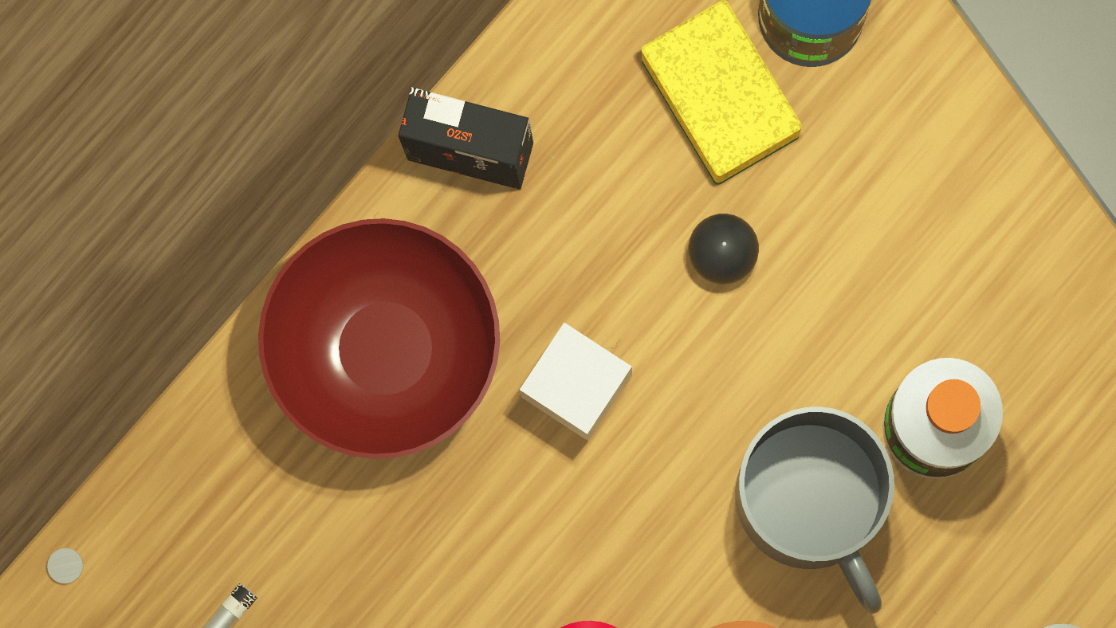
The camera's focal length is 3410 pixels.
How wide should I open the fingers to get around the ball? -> 0.04 m
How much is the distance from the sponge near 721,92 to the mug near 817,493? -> 0.25 m
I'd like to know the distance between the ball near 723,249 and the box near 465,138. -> 0.17 m
